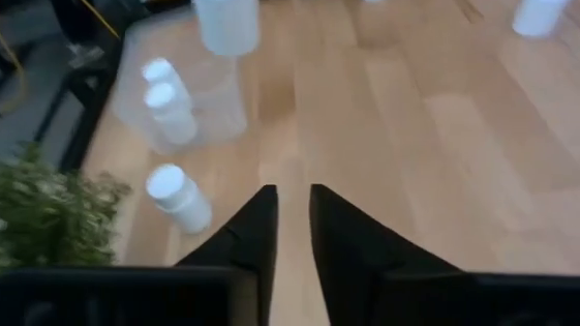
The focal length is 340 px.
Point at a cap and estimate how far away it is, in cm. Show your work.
Pixel: (170, 184)
Edges: (154, 169), (183, 202)
Size in pixels = sqrt((183 - 154)**2 + (202 - 169)**2) = 44 px
Actual size ~ 4.0 cm
Depth = focal length * actual size / size in pixels = 340 * 4.0 / 44 = 30.9 cm
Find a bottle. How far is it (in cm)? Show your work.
Pixel: (181, 201)
Edges: (167, 212), (194, 184)
Size in pixels = sqrt((194 - 167)**2 + (212 - 184)**2) = 39 px
Actual size ~ 3.4 cm
Depth = focal length * actual size / size in pixels = 340 * 3.4 / 39 = 29.6 cm
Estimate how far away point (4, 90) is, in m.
2.387
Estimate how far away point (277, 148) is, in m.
0.376
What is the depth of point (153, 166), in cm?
40.9
